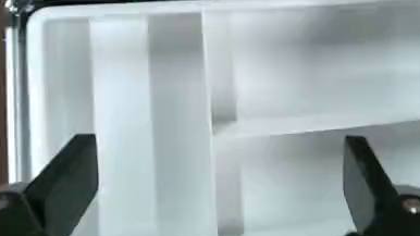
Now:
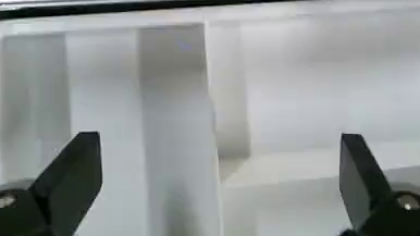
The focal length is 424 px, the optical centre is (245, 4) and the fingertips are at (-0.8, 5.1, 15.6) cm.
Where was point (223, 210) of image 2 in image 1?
[214, 163]
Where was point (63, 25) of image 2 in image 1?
[92, 12]
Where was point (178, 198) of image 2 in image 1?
[179, 153]
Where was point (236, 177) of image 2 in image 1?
[226, 135]
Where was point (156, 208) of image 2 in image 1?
[160, 159]
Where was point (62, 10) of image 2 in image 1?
[91, 0]
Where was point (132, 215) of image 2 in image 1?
[141, 168]
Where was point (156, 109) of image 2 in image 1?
[162, 79]
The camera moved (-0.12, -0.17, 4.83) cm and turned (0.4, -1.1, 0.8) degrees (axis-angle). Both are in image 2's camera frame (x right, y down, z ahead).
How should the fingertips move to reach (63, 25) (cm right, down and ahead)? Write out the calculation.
Same point in image 1: (92, 12)
Lens distortion: small
Corrected for the turn = (92, 12) rotated by (-0.4, 1.1, -0.8) degrees = (101, 17)
Shift in x = 101 - 63 = 38 px
Pixels from centre = 101 - 245 = -144 px
Depth = (focal length · move right - pixels from centre · move ahead) / shift = (424 · (-0.12) - (-144) · 4.83) / 38 = (-50.88 - (-695.52)) / 38 = 644.64 / 38 = 17.0 cm
Right of the camera = (x - centre x) · depth / focal length = (63 - 245) · 17.0 / 424 = -7.3 cm
Down from the camera = (y - centre y) · depth / focal length = (25 - 4) · 17.0 / 424 = 0.8 cm
Offset = (right, down, depth) - fingertips = (-7.3, 0.8, 17.0) - (-0.8, 5.1, 15.6) = (-6.5, -4.3, 1.4) cm
Would closing now pinch that exact spot? no
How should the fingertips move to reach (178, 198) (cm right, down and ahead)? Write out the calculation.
Same point in image 1: (179, 153)
Lens distortion: small
Corrected for the turn = (179, 153) rotated by (-0.4, 1.1, -0.8) degrees = (189, 157)
Shift in y = 157 - 198 = -41 px
Pixels from centre = 157 - 4 = 153 px
Depth = (focal length · move down - pixels from centre · move ahead) / shift = (424 · (-0.17) - 153 · 4.83) / (-41) = (-72.08 - 738.99) / (-41) = -811.07 / (-41) = 19.8 cm
Right of the camera = (x - centre x) · depth / focal length = (178 - 245) · 19.8 / 424 = -3.1 cm
Down from the camera = (y - centre y) · depth / focal length = (198 - 4) · 19.8 / 424 = 9.1 cm
Offset = (right, down, depth) - fingertips = (-3.1, 9.1, 19.8) - (-0.8, 5.1, 15.6) = (-2.3, 4.0, 4.2) cm
Would closing now pinch that exact spot? no
